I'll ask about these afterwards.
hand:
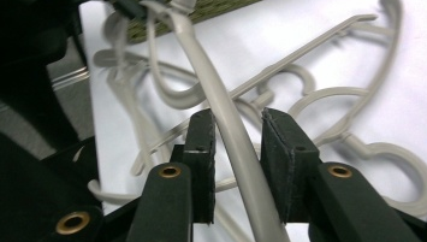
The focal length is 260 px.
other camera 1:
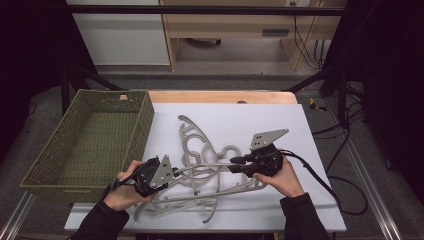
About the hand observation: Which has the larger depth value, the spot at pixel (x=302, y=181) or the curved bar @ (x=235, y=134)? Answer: the curved bar @ (x=235, y=134)
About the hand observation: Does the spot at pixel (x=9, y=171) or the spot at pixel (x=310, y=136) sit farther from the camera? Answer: the spot at pixel (x=9, y=171)
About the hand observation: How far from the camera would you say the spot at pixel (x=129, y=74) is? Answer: 0.338 m
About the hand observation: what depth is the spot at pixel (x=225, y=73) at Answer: 0.327 m
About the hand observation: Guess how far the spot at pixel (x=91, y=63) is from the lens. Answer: 0.374 m
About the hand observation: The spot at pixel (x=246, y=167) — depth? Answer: 0.092 m
